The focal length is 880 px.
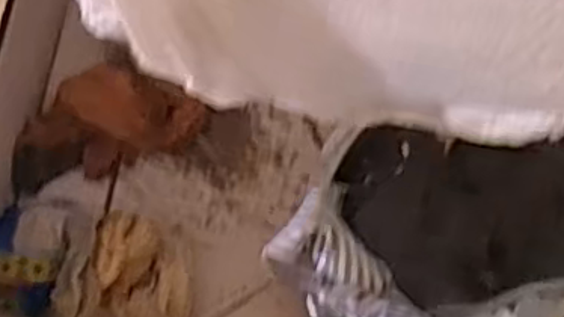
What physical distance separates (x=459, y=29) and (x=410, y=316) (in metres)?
0.27

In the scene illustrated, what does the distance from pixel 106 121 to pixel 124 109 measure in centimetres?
1.9

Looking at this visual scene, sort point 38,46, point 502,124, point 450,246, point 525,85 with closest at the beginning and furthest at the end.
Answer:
1. point 525,85
2. point 502,124
3. point 450,246
4. point 38,46

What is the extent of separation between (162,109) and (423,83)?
308 mm

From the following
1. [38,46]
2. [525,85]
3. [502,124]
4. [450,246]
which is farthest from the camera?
[38,46]

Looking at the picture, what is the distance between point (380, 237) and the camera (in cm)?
71.7

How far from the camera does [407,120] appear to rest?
27.42 inches

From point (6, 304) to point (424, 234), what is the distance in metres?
0.34

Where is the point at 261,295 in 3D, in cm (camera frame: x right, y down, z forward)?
(-1.8, 12.2, 78.0)

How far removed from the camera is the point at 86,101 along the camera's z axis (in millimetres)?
775

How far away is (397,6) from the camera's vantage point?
0.48 metres

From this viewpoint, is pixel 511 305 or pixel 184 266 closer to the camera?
pixel 511 305

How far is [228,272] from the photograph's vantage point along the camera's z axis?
795 mm

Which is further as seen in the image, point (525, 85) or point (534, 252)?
point (534, 252)

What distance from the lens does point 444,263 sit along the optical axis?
0.71 m

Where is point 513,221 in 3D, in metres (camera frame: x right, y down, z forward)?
(0.195, 0.053, 0.747)

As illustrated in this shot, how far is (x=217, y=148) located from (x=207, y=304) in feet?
0.49

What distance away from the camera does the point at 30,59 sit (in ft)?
2.60

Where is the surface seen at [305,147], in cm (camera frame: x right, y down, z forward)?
(2.2, -1.0, 83.6)

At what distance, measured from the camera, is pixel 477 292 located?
0.69m

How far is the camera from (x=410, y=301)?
2.227 feet

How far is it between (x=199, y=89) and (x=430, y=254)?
24.1 centimetres

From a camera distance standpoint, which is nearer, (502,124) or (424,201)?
(502,124)
